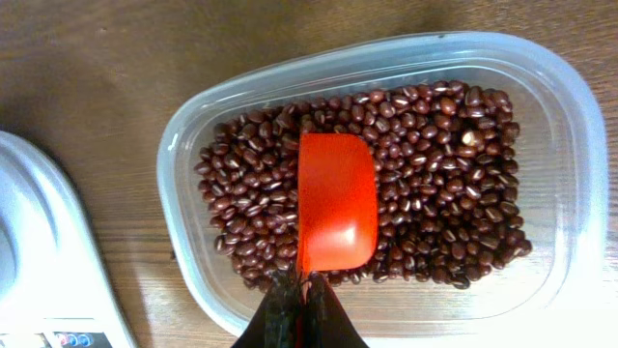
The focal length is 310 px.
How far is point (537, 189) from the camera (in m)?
0.16
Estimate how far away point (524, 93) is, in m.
0.11
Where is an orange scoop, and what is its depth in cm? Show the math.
Position in the image: (338, 199)
Edge pixels: (337, 269), (338, 135)
Span in pixels = √((338 - 337)² + (269 - 135)²) = 134 px
Real span ≈ 4.8 cm
Distance from the camera = focal length × real span / span in pixels = 310 × 4.8 / 134 = 11.1 cm
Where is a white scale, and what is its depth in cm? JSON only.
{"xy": [61, 312], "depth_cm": 25.9}
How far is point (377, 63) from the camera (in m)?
0.11
